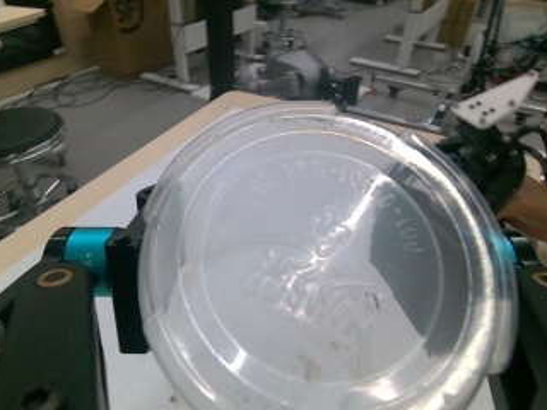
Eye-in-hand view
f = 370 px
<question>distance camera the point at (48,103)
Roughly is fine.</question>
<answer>About 2.1 m</answer>
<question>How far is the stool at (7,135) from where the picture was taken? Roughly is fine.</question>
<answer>About 1.0 m</answer>
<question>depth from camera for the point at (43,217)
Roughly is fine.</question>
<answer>About 0.5 m</answer>
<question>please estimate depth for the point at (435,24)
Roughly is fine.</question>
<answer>About 2.7 m</answer>
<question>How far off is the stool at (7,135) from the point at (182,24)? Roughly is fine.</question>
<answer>About 1.4 m</answer>
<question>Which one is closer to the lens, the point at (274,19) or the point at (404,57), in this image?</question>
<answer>The point at (404,57)</answer>
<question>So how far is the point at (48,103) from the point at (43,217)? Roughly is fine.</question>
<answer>About 2.0 m</answer>
